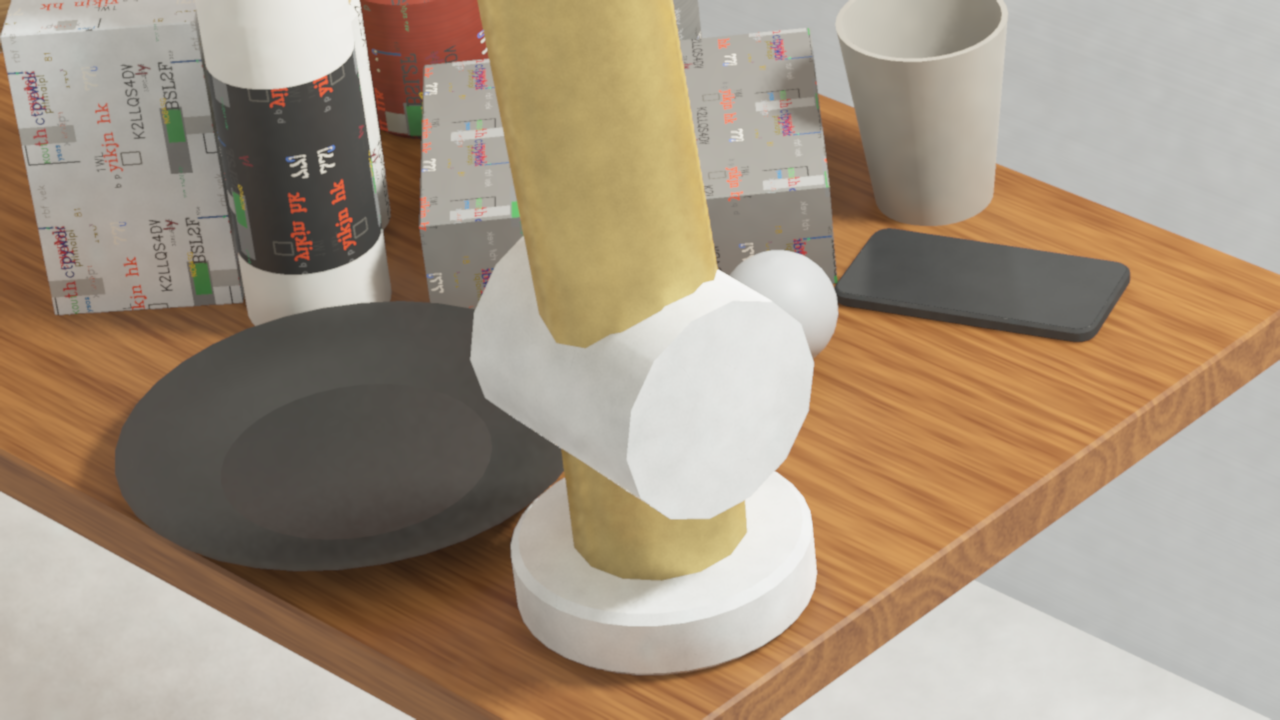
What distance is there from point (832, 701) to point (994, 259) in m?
0.78

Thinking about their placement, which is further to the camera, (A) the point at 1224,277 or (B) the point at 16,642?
(B) the point at 16,642

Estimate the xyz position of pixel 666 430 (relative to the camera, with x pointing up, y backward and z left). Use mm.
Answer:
(-31, -2045, -12)

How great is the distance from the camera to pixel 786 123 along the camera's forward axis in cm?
240.6

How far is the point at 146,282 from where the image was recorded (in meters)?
2.42

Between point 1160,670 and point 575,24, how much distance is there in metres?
1.25

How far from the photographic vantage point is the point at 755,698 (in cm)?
210.6

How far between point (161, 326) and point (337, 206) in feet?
0.42

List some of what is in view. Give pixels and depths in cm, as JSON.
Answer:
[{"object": "plate", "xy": [330, 442], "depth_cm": 229.7}, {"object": "phone", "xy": [983, 285], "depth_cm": 235.2}]

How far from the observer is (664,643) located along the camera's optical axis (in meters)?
2.10

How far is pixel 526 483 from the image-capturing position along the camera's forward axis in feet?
7.31

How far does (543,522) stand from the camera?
2166 millimetres

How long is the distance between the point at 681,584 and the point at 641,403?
0.399ft

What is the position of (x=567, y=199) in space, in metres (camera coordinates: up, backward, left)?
(0.070, -2.006, 0.032)

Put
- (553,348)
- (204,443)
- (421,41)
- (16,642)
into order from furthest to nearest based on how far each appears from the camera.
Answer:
(16,642), (421,41), (204,443), (553,348)

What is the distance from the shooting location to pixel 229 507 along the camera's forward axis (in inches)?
88.84

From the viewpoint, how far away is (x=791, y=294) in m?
2.28

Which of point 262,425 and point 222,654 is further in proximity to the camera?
point 222,654
